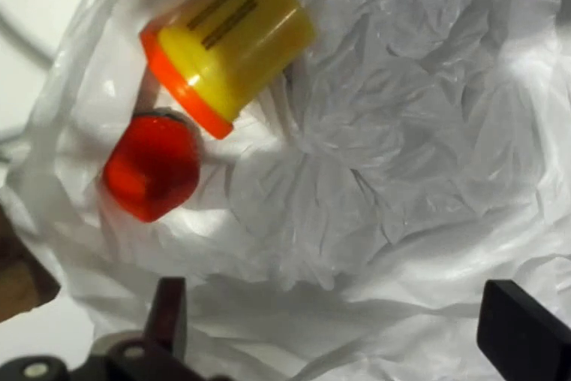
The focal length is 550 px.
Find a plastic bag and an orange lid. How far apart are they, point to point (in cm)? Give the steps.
Plastic bag: at (470, 148), depth ≈ 26.9 cm
Orange lid: at (163, 71), depth ≈ 20.0 cm
Offset across the image ≈ 14.3 cm
Depth offset = 26.9 − 20.0 = 6.9 cm
Distance = √(offset across the image² + depth offset²) = √(14.3² + 6.9²) = 15.9 cm
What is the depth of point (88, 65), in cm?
19.4
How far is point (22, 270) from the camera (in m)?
0.269
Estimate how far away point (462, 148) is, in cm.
26.9
